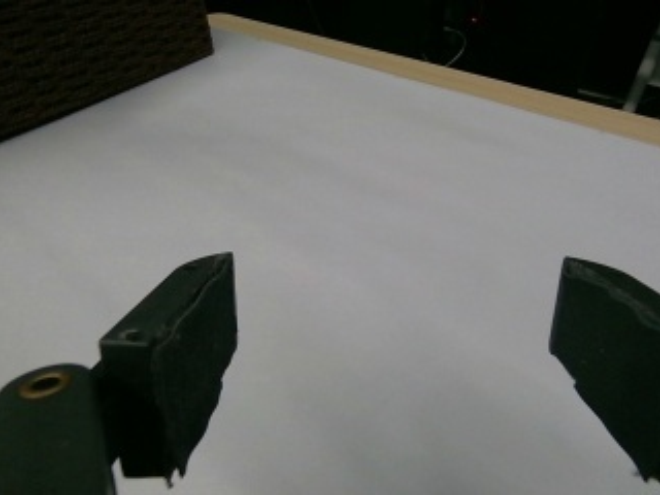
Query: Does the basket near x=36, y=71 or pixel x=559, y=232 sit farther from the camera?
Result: the basket near x=36, y=71
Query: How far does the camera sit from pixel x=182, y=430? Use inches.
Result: about 2.9 inches
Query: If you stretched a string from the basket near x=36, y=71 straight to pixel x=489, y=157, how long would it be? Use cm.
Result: about 38.5 centimetres
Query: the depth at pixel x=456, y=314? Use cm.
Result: about 23.3 centimetres
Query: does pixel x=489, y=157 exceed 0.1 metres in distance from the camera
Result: yes
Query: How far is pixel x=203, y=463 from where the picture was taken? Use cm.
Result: about 18.8 centimetres
